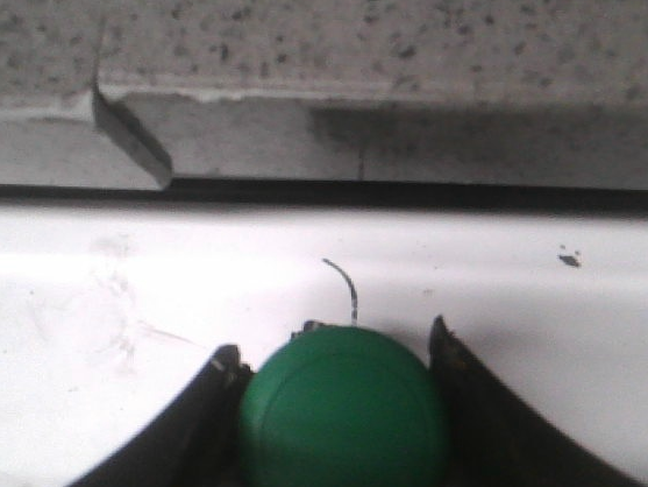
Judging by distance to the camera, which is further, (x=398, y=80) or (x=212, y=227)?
(x=212, y=227)

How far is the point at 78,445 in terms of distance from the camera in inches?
7.07

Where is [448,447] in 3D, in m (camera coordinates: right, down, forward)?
(0.020, 0.033, 0.095)

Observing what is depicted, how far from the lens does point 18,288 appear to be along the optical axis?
192 mm

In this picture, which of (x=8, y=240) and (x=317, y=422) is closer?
(x=317, y=422)

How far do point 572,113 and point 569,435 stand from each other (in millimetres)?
112

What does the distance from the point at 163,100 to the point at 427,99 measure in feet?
0.15

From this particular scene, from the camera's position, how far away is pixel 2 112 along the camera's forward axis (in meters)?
0.10

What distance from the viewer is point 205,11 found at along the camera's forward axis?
4.02 inches

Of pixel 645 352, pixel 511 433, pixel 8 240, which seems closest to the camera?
pixel 511 433

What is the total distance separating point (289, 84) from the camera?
9.8 cm

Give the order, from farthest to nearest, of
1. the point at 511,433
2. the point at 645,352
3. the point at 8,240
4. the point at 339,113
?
the point at 8,240
the point at 645,352
the point at 339,113
the point at 511,433

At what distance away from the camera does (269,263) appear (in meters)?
0.19

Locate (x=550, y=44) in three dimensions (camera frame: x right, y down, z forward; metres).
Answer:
(0.038, -0.034, 0.097)

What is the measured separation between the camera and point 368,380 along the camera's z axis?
3.71 inches

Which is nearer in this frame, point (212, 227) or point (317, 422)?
point (317, 422)

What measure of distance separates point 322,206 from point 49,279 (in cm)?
9.4

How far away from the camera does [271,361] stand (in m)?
0.10

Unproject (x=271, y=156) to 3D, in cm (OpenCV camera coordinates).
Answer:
(-1.1, -1.9, 12.3)

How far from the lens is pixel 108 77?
0.330 ft

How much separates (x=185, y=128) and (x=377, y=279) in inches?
3.64

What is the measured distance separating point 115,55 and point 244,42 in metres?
0.02

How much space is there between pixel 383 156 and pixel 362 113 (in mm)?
20
